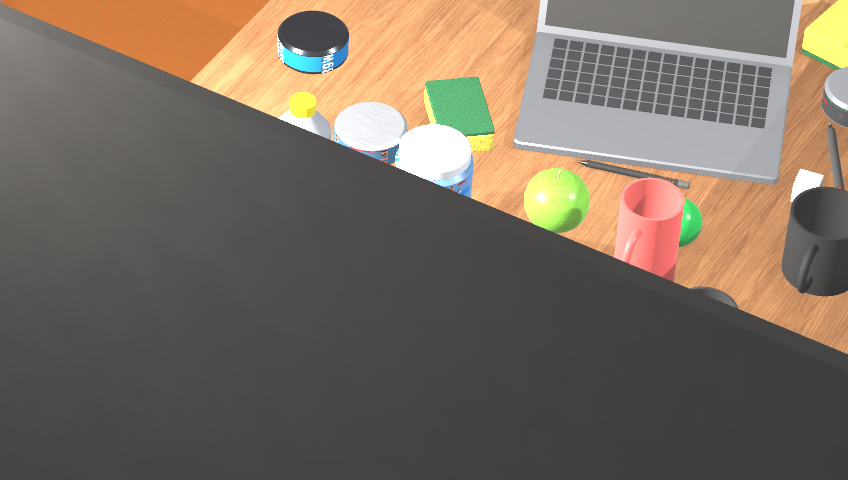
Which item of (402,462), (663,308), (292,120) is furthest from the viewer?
(292,120)

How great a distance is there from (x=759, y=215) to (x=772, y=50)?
0.266m

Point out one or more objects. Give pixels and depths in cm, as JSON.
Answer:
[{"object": "mug", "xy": [650, 226], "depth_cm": 349.5}]

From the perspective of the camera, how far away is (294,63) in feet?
12.495

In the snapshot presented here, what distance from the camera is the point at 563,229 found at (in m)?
3.607

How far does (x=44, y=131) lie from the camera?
327.4cm

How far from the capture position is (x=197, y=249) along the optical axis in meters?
3.263

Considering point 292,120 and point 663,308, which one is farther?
point 292,120

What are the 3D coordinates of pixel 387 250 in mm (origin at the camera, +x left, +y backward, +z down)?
(35, -3115, 10)

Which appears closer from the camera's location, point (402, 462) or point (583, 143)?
point (402, 462)

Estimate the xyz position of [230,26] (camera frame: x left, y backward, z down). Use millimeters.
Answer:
(318, -5263, -350)

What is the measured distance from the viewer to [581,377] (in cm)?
308.2

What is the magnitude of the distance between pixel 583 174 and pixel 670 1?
0.892 feet

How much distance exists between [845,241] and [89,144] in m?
0.853

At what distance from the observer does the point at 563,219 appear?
11.790 ft

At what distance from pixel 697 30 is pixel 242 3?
1594 mm

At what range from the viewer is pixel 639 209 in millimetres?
3566

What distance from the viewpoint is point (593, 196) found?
12.082 ft
